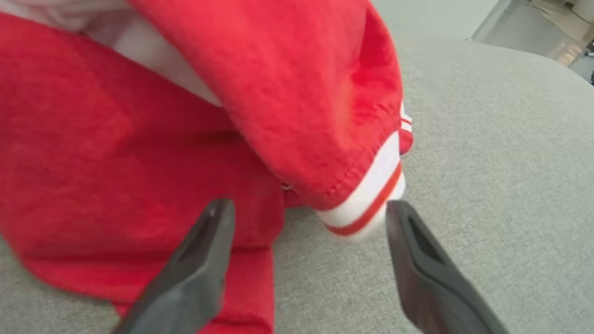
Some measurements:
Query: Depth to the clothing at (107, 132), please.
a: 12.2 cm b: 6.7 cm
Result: a
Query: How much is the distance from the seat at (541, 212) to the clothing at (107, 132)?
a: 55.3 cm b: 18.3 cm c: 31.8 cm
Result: c
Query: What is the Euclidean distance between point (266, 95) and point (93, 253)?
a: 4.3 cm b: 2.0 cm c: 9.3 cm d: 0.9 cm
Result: c
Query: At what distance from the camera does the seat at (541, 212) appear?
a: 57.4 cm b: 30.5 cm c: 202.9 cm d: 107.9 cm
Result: b
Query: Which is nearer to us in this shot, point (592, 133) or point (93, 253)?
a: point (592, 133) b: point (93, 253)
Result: b
